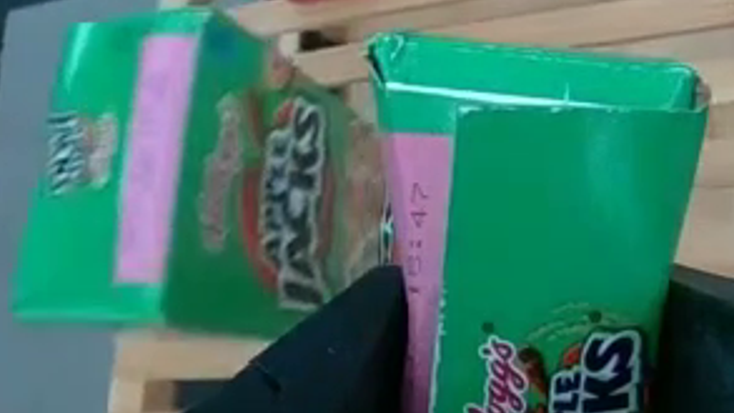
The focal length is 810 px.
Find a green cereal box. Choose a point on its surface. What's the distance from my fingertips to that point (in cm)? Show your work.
Where the fingertips would meet: at (510, 301), depth ≈ 11.0 cm
Green cereal box: at (209, 203), depth ≈ 18.4 cm
Ahead = object depth − fingertip depth = 18.4 − 11.0 = 7.4 cm
Right of the fingertips ≈ -6.1 cm
Down from the fingertips ≈ -0.9 cm
Distance = √(ahead² + right² + down²) = √(7.4² + (-6.1)² + (-0.9)²) = 9.6 cm
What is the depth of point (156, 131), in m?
0.176
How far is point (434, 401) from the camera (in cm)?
8.3
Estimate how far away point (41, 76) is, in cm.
175.5
